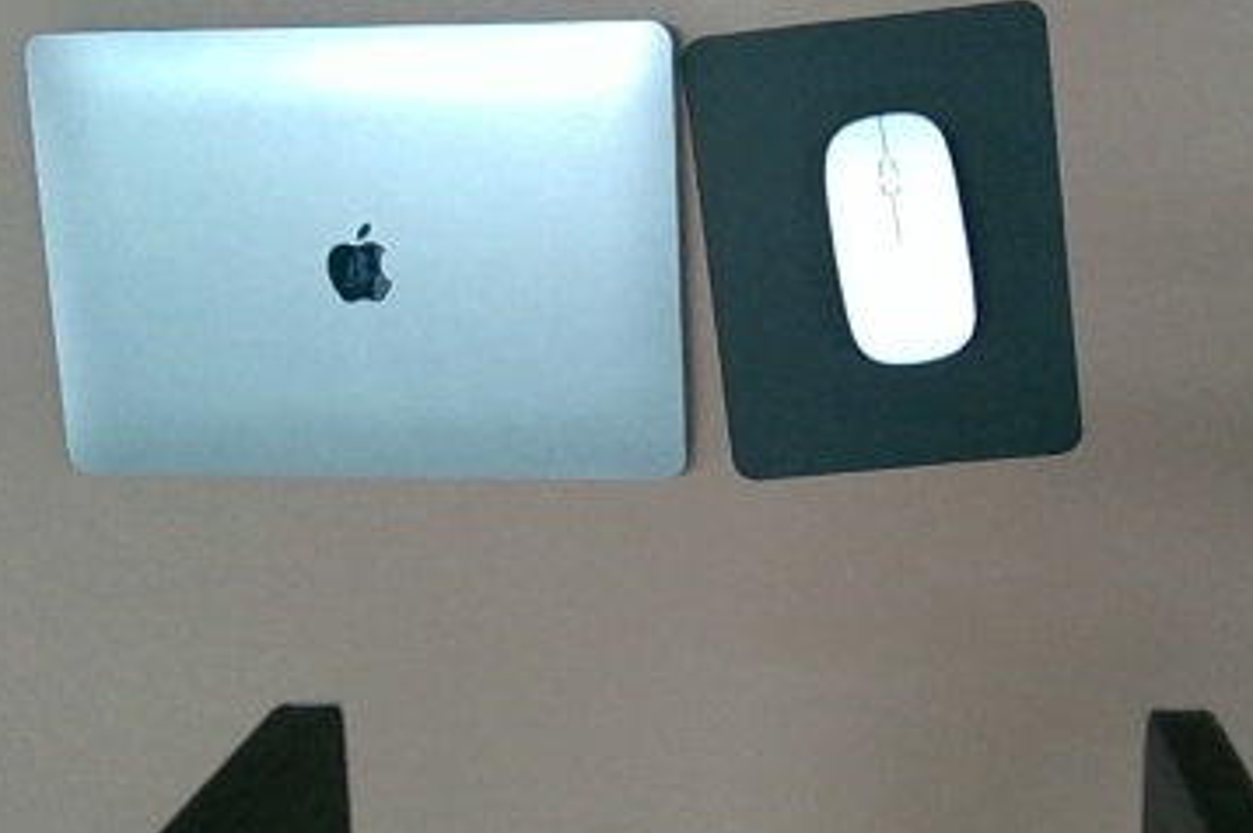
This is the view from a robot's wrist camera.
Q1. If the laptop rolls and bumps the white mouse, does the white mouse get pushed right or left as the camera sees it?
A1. right

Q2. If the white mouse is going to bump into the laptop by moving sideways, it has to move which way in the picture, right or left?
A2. left

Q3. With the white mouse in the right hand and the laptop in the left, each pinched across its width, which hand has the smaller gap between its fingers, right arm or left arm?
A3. right arm

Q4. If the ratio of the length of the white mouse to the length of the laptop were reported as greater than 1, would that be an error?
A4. yes

